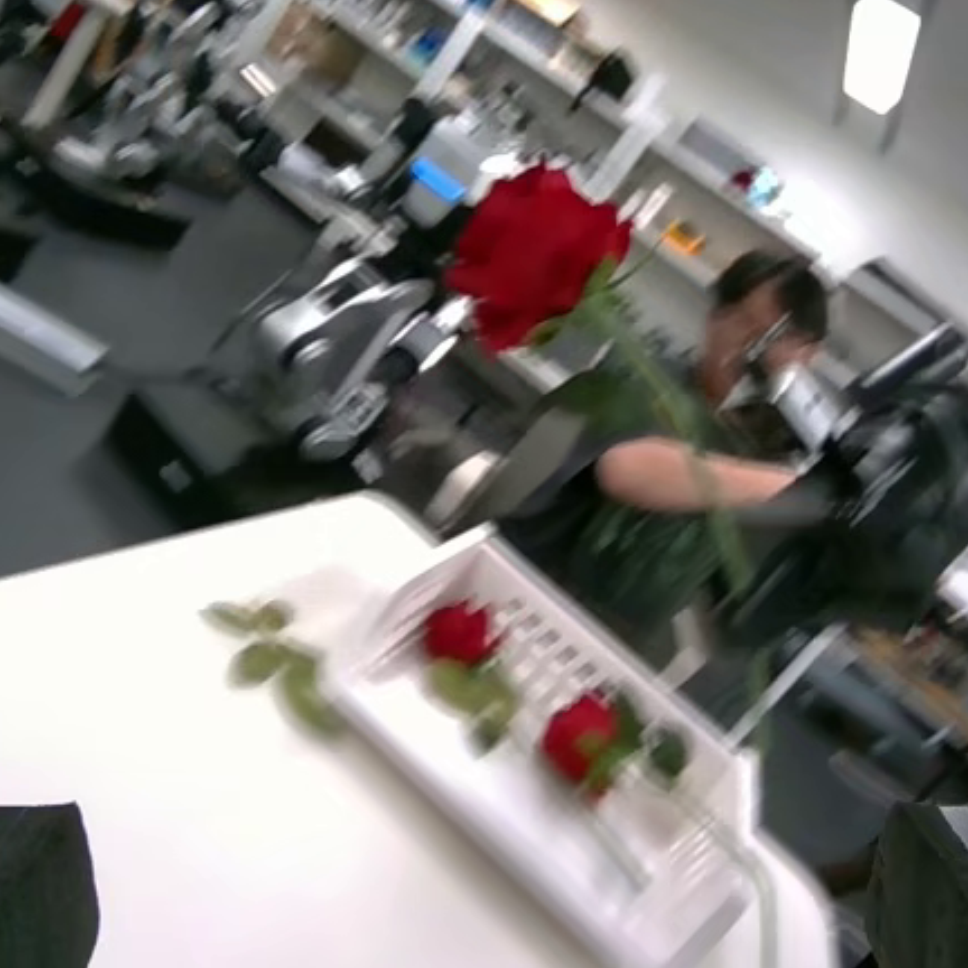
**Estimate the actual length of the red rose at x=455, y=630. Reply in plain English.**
Around 3.0 inches long.

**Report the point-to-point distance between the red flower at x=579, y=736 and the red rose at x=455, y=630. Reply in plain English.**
About 5.8 inches apart.

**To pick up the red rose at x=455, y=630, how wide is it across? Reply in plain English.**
roughly 2.1 inches

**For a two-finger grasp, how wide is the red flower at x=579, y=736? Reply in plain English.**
The red flower at x=579, y=736: about 3.2 inches.

